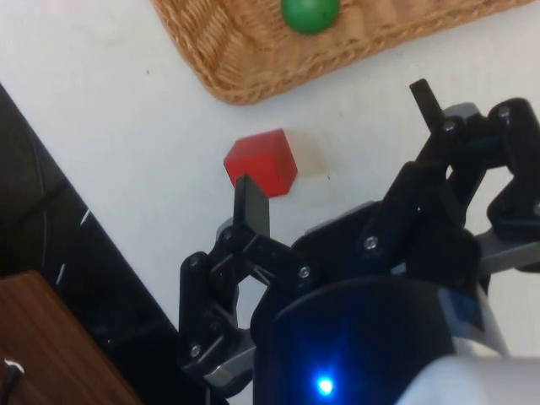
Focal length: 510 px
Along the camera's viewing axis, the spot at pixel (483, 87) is 42.8 centimetres out.
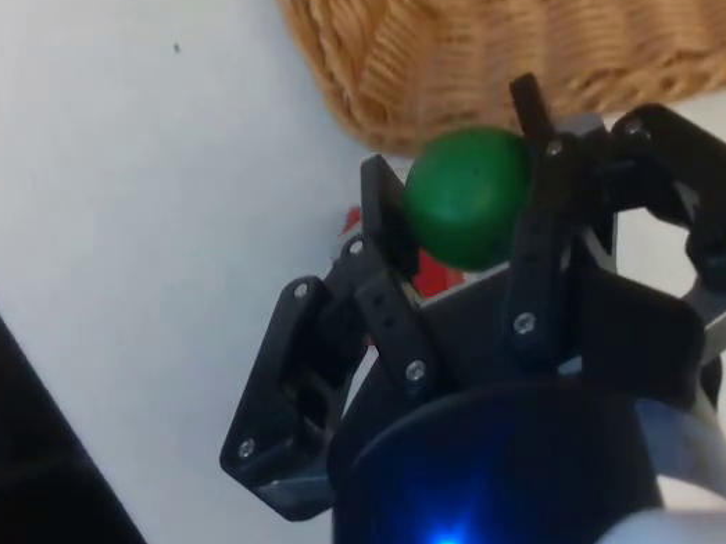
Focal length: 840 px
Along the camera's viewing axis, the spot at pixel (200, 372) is 48.0 centimetres out.
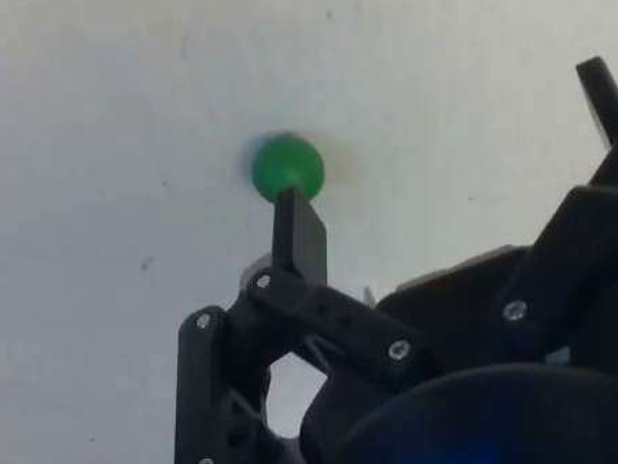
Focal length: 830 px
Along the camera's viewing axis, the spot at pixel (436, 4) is 46.0 centimetres out.
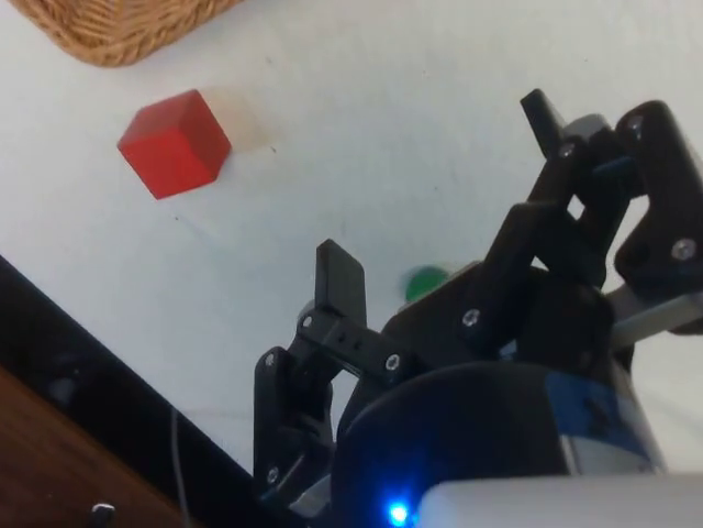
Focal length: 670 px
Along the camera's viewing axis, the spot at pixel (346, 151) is 49.0 centimetres out.
